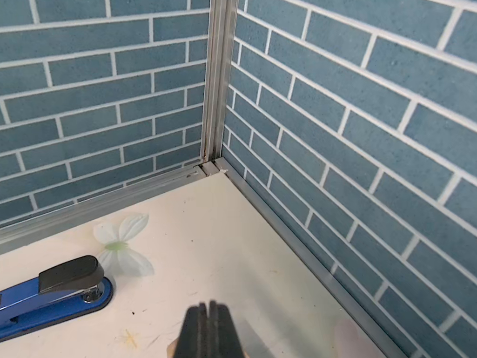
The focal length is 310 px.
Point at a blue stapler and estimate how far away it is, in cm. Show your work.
Pixel: (70, 290)
Opposite edges: (25, 281), (41, 328)
Span in pixels = √((41 - 25)² + (328 - 281)²) = 50 px
Physical span ≈ 5.5 cm
Distance from the camera = focal length · physical span / span in pixels = 310 · 5.5 / 50 = 34.1 cm
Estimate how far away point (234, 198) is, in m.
0.544
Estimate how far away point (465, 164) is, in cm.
28.3
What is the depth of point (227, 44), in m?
0.533
